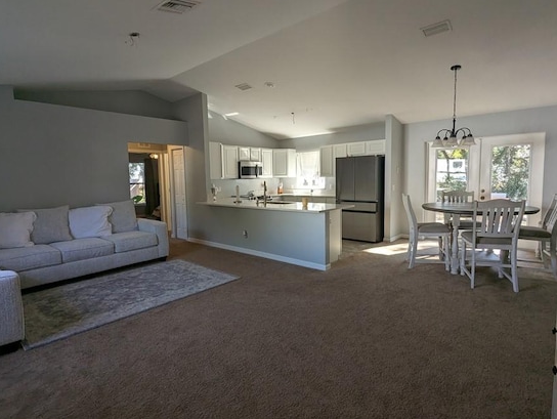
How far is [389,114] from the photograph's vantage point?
19.6ft

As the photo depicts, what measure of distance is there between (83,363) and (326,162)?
6.20 m

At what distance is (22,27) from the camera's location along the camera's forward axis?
101 inches

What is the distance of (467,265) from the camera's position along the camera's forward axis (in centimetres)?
436

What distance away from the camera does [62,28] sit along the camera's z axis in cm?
271

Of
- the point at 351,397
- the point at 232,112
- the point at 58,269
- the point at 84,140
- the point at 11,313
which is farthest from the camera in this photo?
the point at 232,112

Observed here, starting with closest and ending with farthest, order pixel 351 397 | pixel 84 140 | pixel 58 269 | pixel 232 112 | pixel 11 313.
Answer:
1. pixel 351 397
2. pixel 11 313
3. pixel 58 269
4. pixel 84 140
5. pixel 232 112

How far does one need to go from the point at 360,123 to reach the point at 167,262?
489cm

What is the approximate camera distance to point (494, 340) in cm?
255

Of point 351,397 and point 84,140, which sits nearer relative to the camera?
point 351,397

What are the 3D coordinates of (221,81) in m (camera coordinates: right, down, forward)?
(-0.95, -2.15, 5.12)

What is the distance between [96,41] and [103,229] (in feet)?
8.61

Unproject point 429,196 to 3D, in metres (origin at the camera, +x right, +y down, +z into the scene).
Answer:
(3.08, -0.28, 6.39)

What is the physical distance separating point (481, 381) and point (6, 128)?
589cm

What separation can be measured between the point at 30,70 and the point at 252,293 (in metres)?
3.80

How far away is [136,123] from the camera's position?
5.56 m

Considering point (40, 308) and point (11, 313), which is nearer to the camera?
point (11, 313)

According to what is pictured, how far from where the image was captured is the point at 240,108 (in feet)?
21.2

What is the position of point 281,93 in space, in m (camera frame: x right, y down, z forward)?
(0.04, -2.04, 5.43)

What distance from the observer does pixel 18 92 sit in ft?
14.9

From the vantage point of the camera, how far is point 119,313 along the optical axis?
3057 millimetres

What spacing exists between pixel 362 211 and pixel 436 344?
397 centimetres

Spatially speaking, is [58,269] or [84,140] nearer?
[58,269]
